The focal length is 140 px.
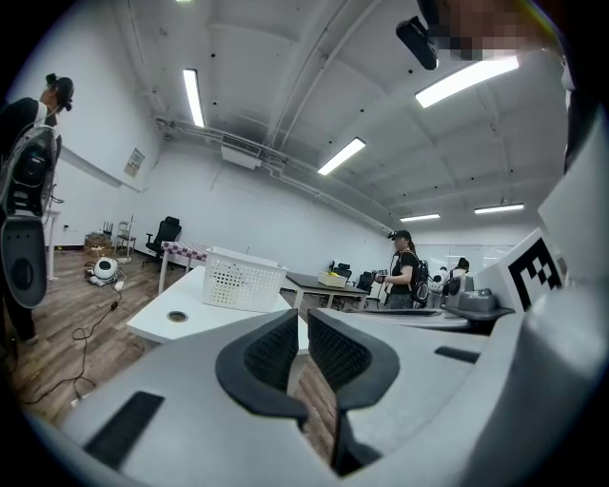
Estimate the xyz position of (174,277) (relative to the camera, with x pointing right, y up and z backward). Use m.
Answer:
(-2.518, -0.706, -2.201)

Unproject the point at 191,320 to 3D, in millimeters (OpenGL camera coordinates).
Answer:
(-354, -250, -352)

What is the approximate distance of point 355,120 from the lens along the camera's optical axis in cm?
219.4

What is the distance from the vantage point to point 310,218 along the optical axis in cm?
423.4

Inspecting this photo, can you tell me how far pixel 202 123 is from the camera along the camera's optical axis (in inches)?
71.23

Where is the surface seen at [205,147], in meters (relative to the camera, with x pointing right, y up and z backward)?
(-2.634, 2.496, -2.987)

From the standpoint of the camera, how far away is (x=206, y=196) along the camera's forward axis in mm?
3119

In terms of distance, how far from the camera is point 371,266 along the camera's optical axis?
17.342 ft

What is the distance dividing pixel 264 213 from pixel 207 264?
3410 millimetres

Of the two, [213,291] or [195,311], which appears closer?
[195,311]

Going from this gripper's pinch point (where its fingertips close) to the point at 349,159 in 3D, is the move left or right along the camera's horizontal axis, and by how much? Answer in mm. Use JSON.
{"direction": "right", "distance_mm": 1187}

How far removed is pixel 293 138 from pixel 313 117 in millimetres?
788

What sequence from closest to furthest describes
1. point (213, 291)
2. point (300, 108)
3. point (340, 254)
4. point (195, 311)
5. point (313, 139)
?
1. point (195, 311)
2. point (213, 291)
3. point (300, 108)
4. point (313, 139)
5. point (340, 254)

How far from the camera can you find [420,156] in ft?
8.111

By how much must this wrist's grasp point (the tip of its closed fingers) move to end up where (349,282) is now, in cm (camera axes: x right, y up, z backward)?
(160.1, -141.8, -469.7)

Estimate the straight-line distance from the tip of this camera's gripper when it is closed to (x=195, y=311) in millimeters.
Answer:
525

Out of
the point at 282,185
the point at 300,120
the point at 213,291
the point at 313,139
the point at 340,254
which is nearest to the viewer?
the point at 213,291

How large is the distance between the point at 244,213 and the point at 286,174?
5.085 feet

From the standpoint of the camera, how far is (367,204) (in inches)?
191.65

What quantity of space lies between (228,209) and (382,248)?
18.669 ft

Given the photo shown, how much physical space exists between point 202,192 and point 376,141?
13.935 feet

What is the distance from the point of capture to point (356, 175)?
3962 mm

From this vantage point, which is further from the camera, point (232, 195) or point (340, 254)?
point (340, 254)

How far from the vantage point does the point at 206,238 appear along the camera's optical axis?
10.293ft

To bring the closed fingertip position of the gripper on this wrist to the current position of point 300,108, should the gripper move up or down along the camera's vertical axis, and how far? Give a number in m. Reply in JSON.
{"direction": "up", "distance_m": 2.376}

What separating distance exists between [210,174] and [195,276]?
3533 millimetres

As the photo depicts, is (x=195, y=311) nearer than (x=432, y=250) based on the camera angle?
Yes
